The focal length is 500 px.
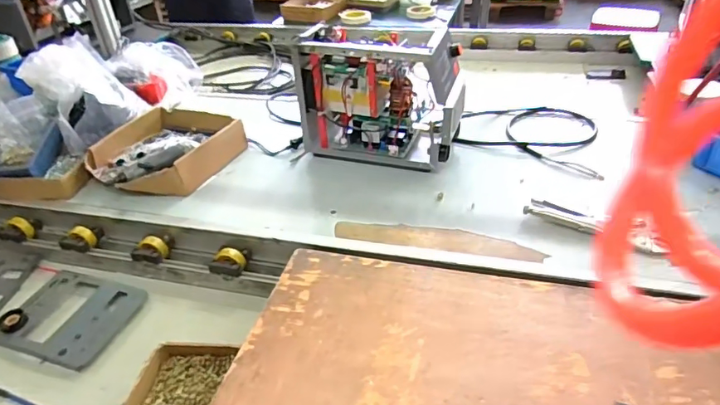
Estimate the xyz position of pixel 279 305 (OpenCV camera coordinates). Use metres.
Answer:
(-0.110, 0.141, 0.676)

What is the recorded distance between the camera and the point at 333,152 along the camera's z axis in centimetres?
100.9

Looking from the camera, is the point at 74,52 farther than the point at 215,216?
Yes

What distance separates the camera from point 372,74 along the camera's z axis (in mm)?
866

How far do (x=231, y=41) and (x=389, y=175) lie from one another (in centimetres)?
114.6

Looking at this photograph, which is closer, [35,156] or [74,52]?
[35,156]

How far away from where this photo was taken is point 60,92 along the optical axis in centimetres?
104.1

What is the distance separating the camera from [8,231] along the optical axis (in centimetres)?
92.1

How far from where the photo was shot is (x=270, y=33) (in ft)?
6.072

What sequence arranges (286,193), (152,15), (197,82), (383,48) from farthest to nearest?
(152,15) → (197,82) → (286,193) → (383,48)

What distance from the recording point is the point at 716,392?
1.781 feet

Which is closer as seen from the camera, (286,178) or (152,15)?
(286,178)

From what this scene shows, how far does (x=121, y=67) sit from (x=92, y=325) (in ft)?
2.130

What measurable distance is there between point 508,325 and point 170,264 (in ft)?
1.820

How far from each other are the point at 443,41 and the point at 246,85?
2.925 feet

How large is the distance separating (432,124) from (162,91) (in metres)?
0.691

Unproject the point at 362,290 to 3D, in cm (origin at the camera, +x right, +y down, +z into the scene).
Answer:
(0.3, 12.4, 69.5)

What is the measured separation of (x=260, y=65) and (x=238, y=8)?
605mm

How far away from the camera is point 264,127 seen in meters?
1.177

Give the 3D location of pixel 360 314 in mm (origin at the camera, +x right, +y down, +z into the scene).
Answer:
(1, 148, 660)

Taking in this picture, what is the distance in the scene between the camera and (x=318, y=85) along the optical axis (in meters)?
0.917

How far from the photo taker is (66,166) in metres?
0.974

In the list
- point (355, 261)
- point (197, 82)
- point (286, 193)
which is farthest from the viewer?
point (197, 82)
